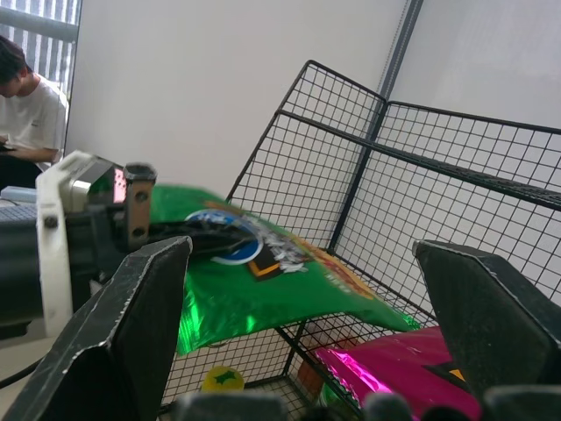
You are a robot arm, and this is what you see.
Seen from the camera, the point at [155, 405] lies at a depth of 7.3 centimeters.
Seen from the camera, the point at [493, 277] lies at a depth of 7.1 centimeters.
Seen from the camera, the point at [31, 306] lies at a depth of 14.0 centimeters.
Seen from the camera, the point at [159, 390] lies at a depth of 7.4 centimeters.
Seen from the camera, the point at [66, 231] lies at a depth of 14.5 centimeters.
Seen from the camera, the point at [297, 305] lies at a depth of 18.2 centimeters.
